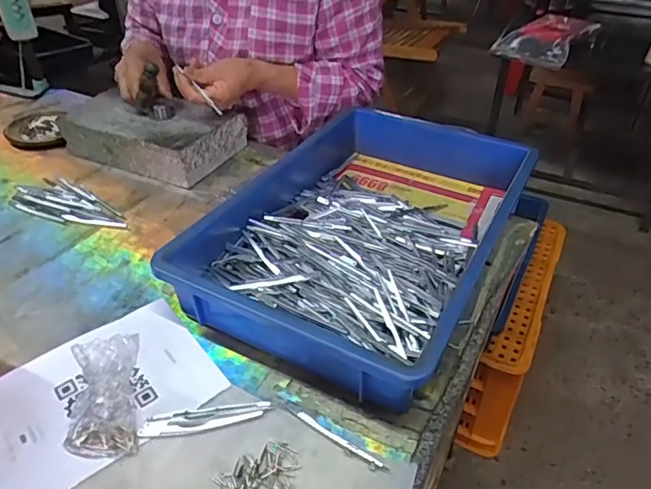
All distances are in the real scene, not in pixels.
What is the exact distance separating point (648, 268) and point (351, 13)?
3.304ft

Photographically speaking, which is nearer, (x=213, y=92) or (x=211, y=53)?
(x=213, y=92)

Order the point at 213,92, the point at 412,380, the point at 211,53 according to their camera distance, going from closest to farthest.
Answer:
the point at 412,380
the point at 213,92
the point at 211,53

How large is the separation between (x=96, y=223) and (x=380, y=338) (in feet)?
1.31

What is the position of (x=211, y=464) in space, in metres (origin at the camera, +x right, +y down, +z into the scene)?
(-0.091, 0.177, 0.418)

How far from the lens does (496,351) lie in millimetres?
851

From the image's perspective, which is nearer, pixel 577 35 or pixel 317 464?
pixel 317 464

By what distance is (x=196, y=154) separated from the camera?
2.379 ft

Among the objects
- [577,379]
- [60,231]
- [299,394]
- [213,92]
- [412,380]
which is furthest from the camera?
[577,379]

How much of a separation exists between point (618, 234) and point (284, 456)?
1.26m

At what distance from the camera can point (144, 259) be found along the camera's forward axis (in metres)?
0.61

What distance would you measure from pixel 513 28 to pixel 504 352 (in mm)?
777

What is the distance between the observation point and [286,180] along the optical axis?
27.13 inches

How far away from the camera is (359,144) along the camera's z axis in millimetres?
779

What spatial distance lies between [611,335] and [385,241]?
0.84 metres

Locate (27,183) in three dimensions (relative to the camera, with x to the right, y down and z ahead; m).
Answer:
(-0.404, -0.083, 0.718)

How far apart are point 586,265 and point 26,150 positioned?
1231mm

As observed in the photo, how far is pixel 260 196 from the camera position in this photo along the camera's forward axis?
0.65 m

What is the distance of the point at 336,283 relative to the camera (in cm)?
52.4

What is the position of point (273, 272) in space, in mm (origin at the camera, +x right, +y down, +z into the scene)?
(-55, 30, 553)

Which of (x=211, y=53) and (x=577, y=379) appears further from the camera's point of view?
(x=577, y=379)

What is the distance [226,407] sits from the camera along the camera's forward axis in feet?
1.49

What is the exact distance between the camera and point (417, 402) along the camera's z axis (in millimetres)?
456
